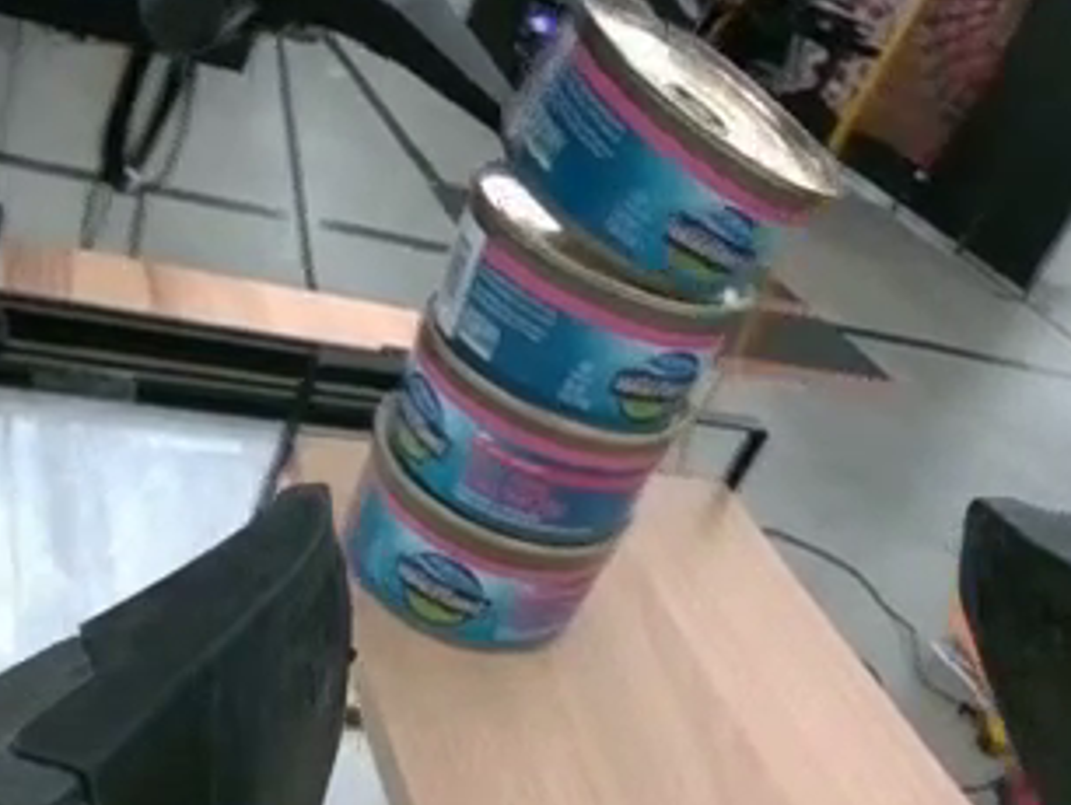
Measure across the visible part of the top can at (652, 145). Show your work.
True size ≈ 7.2 cm
Edges: (548, 60), (770, 243)
Apparent size = √((770 - 548)² + (243 - 60)²) = 288 px
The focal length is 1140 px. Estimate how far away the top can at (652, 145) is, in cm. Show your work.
Distance = focal length · true size / apparent size = 1140 · 7.2 / 288 = 28.5 cm
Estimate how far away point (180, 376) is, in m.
0.652
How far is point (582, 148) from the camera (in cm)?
28.1
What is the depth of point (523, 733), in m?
0.317
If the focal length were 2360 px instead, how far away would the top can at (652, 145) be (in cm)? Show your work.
Distance = focal length · true size / apparent size = 2360 · 7.2 / 288 = 59.0 cm
